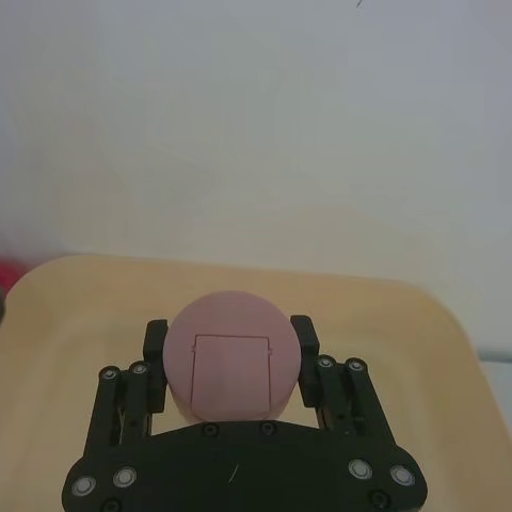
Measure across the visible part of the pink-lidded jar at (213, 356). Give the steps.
Physical size: about 4.9 cm
Opposite edges: (163, 356), (300, 356)
Size in pixels = 300 - 163 = 137 px
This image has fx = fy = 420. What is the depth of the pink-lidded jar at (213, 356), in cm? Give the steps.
Distance = focal length * physical size / size in pixels = 420 * 4.9 / 137 = 15.0 cm
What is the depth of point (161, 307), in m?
0.393
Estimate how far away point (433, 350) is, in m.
0.346
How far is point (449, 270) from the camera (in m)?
0.344
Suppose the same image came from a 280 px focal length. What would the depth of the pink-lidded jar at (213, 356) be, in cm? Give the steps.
Distance = focal length * physical size / size in pixels = 280 * 4.9 / 137 = 10.0 cm
